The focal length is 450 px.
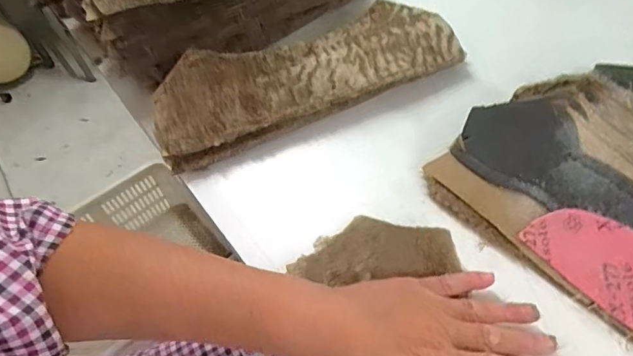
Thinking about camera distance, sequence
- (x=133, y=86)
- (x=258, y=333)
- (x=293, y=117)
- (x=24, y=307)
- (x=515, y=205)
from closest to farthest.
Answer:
1. (x=24, y=307)
2. (x=258, y=333)
3. (x=515, y=205)
4. (x=293, y=117)
5. (x=133, y=86)

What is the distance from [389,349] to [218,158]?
26.6 centimetres

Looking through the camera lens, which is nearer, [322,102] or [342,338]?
[342,338]

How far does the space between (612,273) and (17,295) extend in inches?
15.44

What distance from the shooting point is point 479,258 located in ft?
1.217

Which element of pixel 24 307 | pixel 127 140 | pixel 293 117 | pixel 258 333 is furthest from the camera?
pixel 127 140

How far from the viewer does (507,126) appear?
1.308 feet

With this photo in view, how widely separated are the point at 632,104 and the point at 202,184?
404mm

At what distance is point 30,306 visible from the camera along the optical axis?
0.260 m

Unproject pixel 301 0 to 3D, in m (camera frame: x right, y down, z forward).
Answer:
(-0.017, -0.225, 0.577)

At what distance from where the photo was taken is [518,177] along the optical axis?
0.375 m

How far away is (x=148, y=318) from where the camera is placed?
0.297 metres

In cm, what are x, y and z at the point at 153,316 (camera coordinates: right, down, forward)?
(-10.4, 9.0, 29.6)

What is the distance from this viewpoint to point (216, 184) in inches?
18.24

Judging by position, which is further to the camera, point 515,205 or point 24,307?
point 515,205

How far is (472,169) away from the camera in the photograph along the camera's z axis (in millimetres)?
393

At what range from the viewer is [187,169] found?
18.02 inches

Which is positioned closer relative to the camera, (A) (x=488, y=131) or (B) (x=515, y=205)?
(B) (x=515, y=205)

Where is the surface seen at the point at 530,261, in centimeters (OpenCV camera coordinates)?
(17.5, 6.8, 35.3)

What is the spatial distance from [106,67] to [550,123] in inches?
20.67

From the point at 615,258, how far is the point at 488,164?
123 millimetres

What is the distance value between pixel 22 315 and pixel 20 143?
1701 millimetres

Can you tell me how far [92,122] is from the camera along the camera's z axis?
1.627m
